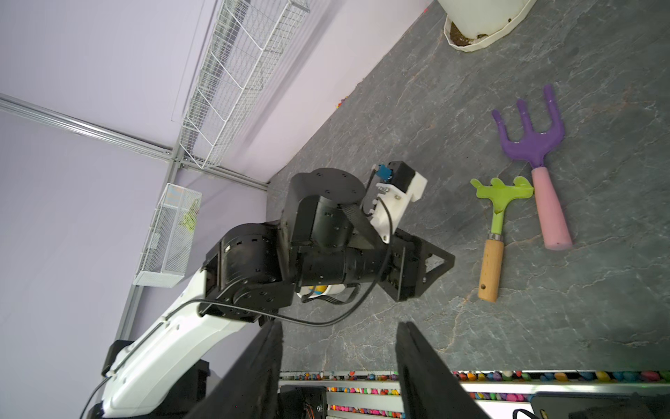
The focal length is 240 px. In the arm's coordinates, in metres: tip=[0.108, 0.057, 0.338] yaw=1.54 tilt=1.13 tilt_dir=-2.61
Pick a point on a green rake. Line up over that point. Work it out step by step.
Green rake: pixel (494, 232)
Going straight down, the gripper lands at: (534, 323)
Offset right in the image ~ -0.014 m
Offset up in the image ~ 0.112 m
Image right, in the arm's axes = (cos(yaw), sin(yaw)) = (cos(1.54), sin(1.54)) = (0.031, 1.000)
Image up, in the arm's axes = (-sin(yaw), cos(yaw)) = (-1.000, 0.031)
Move = offset right * image right + offset up * image up = -0.014 * (0.031, 1.000) + 0.112 * (-1.000, 0.031) = (-0.112, -0.011) m
Goal = tip + move = (0.108, 0.057) + (-0.112, -0.011) = (-0.004, 0.046) m
Distance to move = sqrt((-0.112)**2 + (-0.011)**2) = 0.113 m
Lined up to begin with (within 0.02 m)? 0.113 >= 0.02, so no
